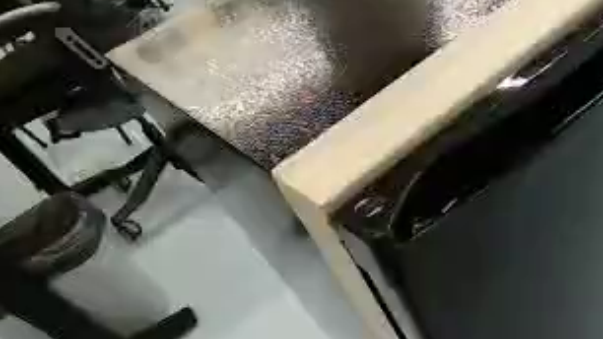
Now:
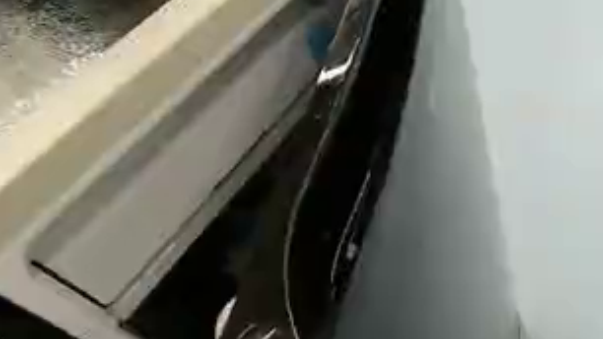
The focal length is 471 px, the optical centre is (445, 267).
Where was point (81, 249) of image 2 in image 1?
hidden
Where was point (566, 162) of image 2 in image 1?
out of view
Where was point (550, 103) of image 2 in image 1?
out of view
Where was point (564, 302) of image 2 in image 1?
out of view
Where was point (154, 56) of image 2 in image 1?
[548, 25]
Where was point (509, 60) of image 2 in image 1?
out of view
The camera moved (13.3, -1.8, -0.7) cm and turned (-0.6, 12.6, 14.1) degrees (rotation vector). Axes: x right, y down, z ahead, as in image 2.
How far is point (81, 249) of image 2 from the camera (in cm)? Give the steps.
Match in image 1: hidden, so can't triangulate
Depth by eye ≈ 32.3 cm
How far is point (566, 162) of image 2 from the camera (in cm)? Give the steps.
Match in image 1: out of view, so can't triangulate
Depth by eye ≈ 125.1 cm
